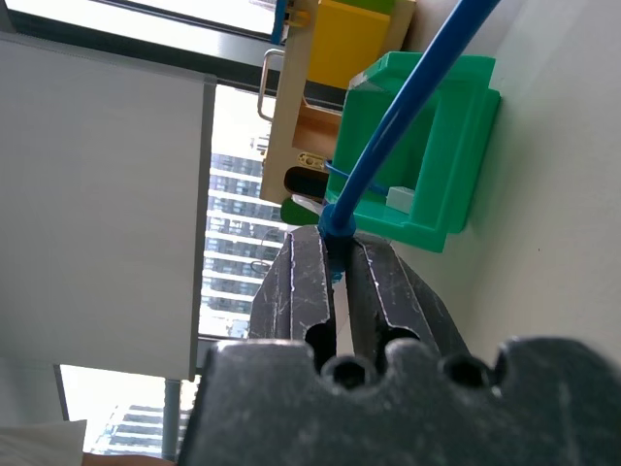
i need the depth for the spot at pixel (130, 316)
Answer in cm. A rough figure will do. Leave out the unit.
117
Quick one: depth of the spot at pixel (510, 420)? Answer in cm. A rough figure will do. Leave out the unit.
5
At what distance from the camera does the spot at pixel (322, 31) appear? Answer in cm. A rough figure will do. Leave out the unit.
36
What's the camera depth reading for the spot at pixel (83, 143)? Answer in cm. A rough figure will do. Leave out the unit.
94
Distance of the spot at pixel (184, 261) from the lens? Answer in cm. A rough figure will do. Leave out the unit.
107
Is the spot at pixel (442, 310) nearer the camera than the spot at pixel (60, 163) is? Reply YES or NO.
YES
